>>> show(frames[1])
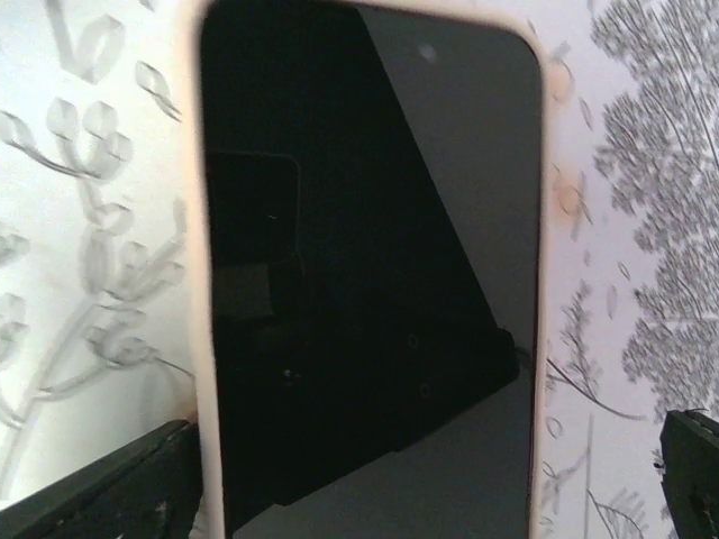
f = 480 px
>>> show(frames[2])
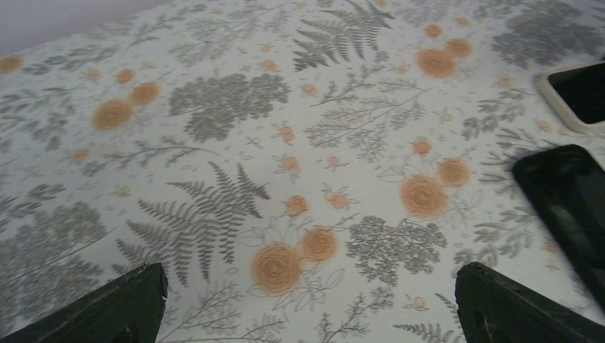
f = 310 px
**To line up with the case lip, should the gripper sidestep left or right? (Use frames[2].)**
Right

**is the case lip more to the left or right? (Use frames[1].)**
Left

